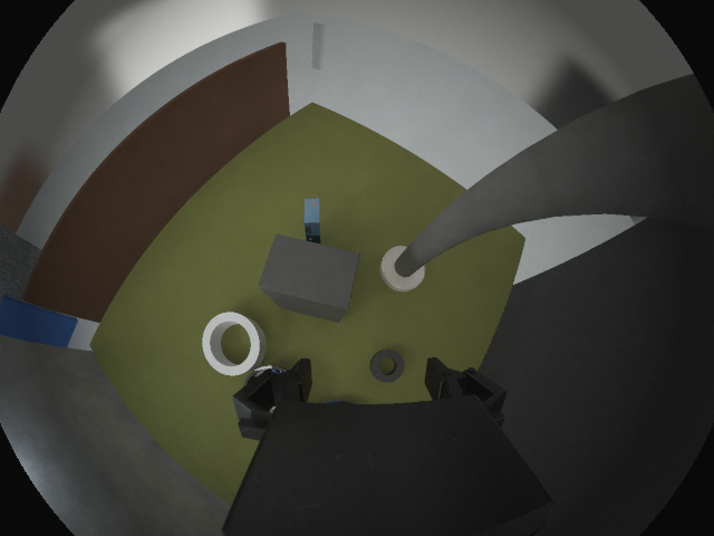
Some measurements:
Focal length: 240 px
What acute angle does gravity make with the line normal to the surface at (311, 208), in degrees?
About 0 deg.

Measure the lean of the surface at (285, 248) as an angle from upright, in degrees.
About 90 deg.

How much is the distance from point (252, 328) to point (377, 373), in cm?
About 22.4 centimetres.

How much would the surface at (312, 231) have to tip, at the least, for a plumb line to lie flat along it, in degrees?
About 0 deg.

